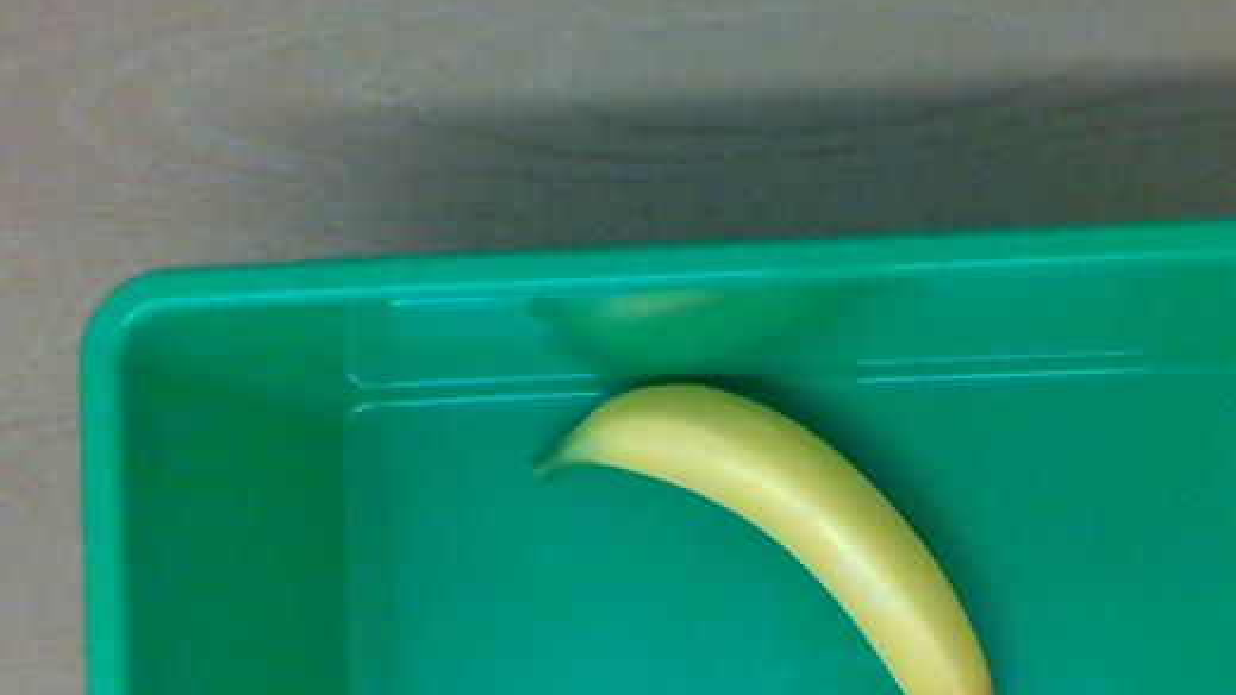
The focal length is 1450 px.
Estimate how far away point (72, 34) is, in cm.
53.7
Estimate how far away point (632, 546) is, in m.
0.521
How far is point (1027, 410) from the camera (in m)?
0.519
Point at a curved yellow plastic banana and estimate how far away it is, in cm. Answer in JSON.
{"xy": [696, 436], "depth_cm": 48.7}
